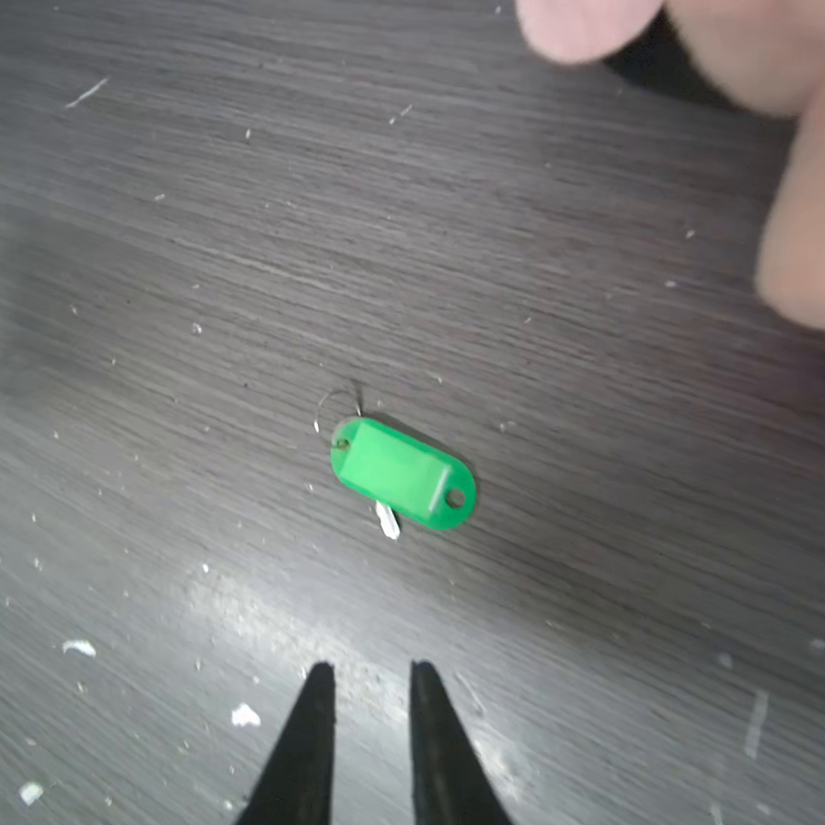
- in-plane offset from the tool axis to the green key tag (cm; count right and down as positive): (1.0, -0.6)
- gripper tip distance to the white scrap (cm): 6.2
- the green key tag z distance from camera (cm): 14.9
